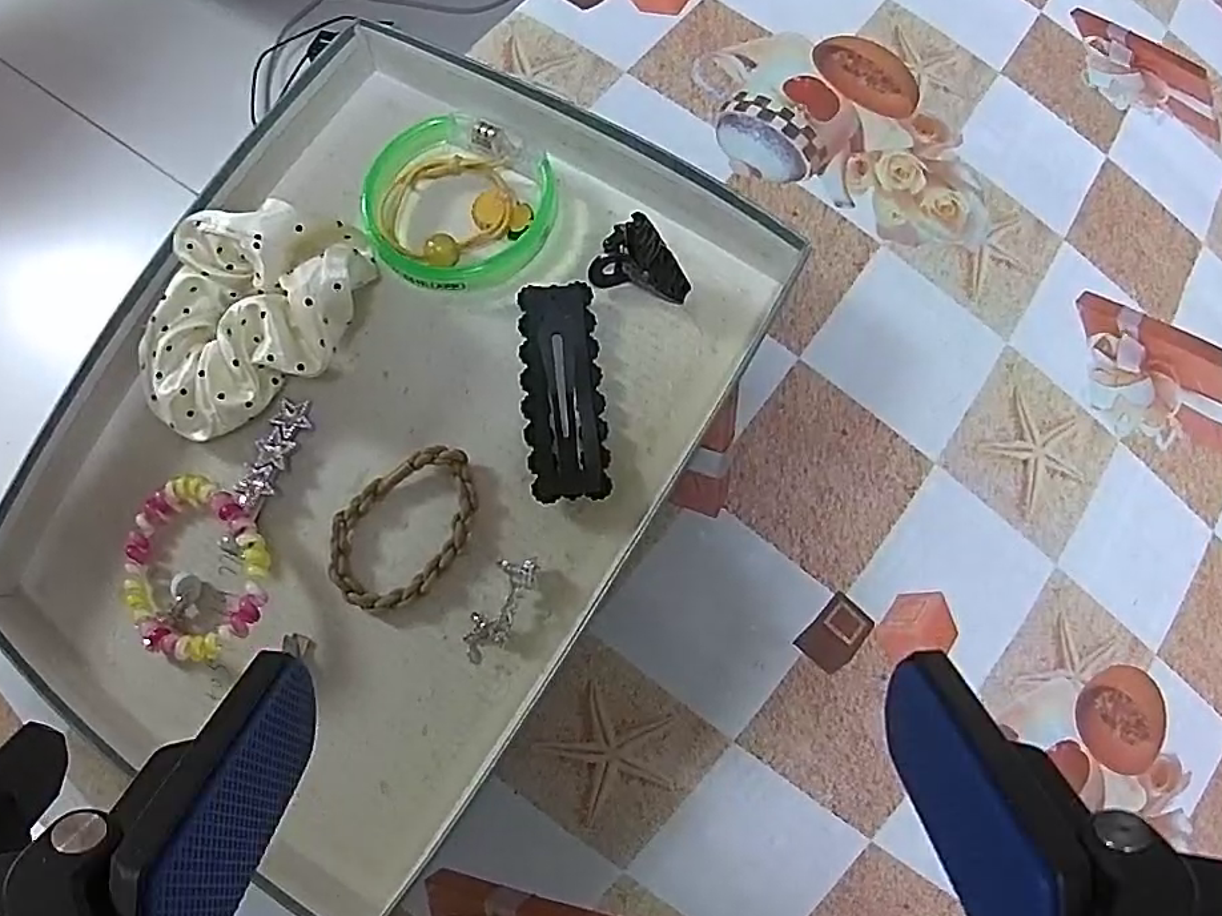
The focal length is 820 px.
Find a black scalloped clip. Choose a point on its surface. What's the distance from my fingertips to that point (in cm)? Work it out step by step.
Where the fingertips would meet: at (604, 671), depth: about 12.9 cm
Black scalloped clip: at (563, 386), depth: about 29.8 cm
Forward = object depth - fingertip depth = 29.8 - 12.9 = 16.9 cm
Right of the fingertips: about -1.4 cm
Down from the fingertips: about -5.8 cm
Distance = sqrt(forward^2 + right^2 + down^2) = sqrt(16.9^2 + (-1.4)^2 + (-5.8)^2) = 17.9 cm
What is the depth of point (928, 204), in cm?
32.6
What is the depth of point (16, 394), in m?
0.924
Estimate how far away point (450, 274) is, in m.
0.301
